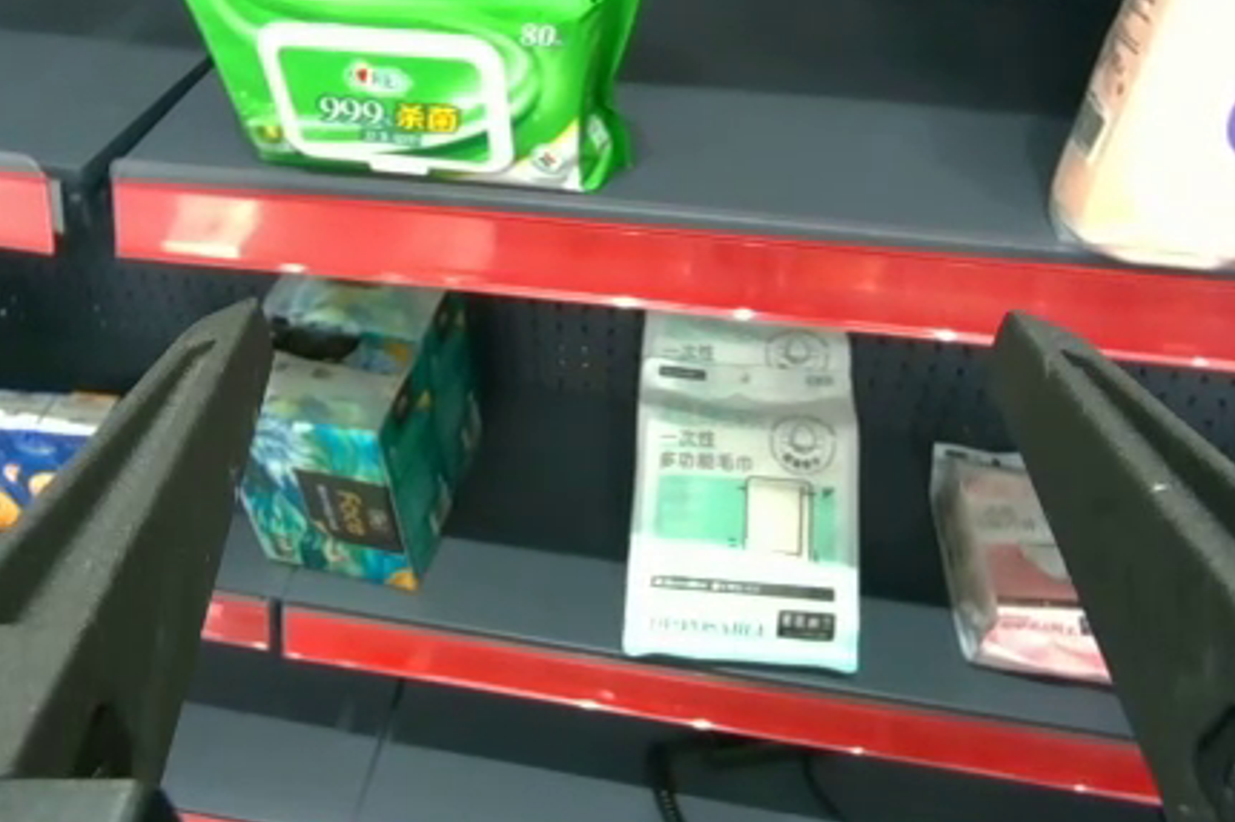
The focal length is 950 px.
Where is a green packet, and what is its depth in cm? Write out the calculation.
Pixel: (416, 52)
Opposite edges: (209, 49), (616, 65)
Size in the image = √((616 − 209)² + (65 − 49)²) = 407 px
Real size ≈ 17.7 cm
Depth = focal length × real size / size in the image = 950 × 17.7 / 407 = 41.3 cm
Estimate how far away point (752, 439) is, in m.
0.70
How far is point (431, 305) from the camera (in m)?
0.69
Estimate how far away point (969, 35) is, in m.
0.57
